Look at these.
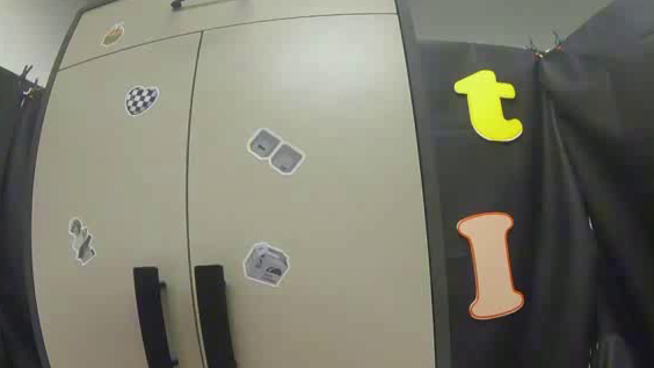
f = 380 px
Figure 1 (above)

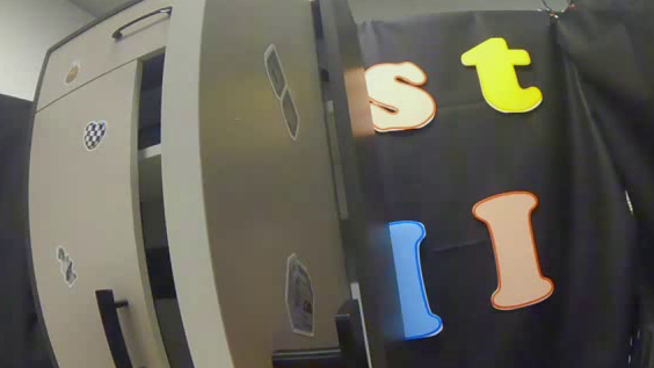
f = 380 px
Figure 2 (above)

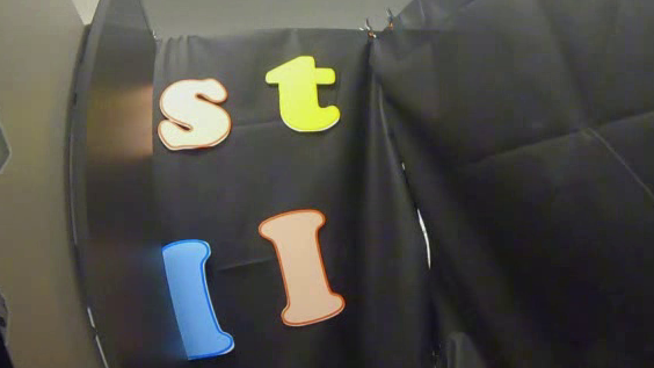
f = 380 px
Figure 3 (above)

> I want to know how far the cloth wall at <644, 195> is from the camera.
From where the picture was taken, the cloth wall at <644, 195> is about 32.7 cm away.
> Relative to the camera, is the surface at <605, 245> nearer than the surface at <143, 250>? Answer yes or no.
yes
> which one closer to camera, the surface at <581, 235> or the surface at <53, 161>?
Between the surface at <581, 235> and the surface at <53, 161>, the one that comes first in depth is the surface at <53, 161>.
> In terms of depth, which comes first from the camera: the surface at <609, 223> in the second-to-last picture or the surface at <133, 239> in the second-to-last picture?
In the depth comparison of the surface at <609, 223> in the second-to-last picture and the surface at <133, 239> in the second-to-last picture, the closer one is the surface at <133, 239> in the second-to-last picture.
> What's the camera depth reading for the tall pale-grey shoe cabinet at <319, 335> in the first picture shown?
The z-distance from the camera to the tall pale-grey shoe cabinet at <319, 335> in the first picture shown is 32.8 cm.
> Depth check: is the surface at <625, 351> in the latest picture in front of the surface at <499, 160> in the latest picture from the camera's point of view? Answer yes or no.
yes
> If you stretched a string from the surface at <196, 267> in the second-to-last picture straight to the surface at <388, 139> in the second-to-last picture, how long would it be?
The surface at <196, 267> in the second-to-last picture and the surface at <388, 139> in the second-to-last picture are 84.6 cm apart.
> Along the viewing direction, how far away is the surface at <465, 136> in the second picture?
From where the picture was taken, the surface at <465, 136> in the second picture is about 88.6 cm away.
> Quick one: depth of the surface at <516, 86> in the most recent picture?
The estimated depth of the surface at <516, 86> in the most recent picture from the camera is 53.0 cm.
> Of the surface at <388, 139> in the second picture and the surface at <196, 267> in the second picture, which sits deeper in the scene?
In terms of distance to the camera, between the surface at <388, 139> in the second picture and the surface at <196, 267> in the second picture the larger belongs to the surface at <388, 139> in the second picture.
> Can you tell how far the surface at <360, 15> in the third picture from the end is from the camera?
The depth at the surface at <360, 15> in the third picture from the end is 42.3 cm.
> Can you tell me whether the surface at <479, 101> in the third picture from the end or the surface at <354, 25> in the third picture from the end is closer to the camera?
Measured from the camera, the closer of the surface at <479, 101> in the third picture from the end and the surface at <354, 25> in the third picture from the end is the surface at <354, 25> in the third picture from the end.
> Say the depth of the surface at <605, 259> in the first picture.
The distance from the camera to the surface at <605, 259> in the first picture is 75.5 cm.
